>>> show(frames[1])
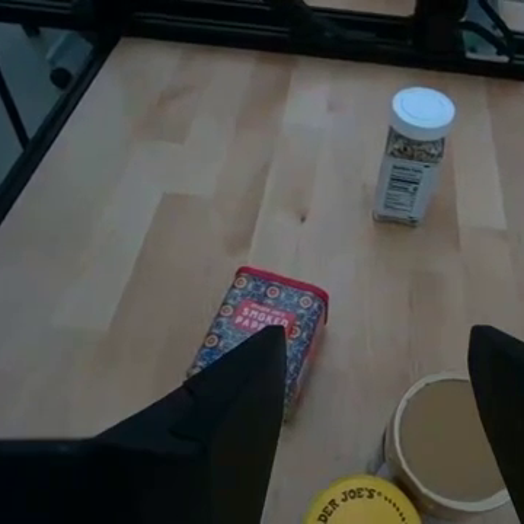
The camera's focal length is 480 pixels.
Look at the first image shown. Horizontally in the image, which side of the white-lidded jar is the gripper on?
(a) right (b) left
(b) left

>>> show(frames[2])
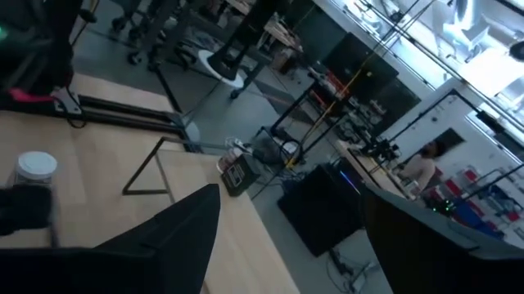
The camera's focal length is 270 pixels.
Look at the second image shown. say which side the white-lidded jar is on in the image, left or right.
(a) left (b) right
(a) left

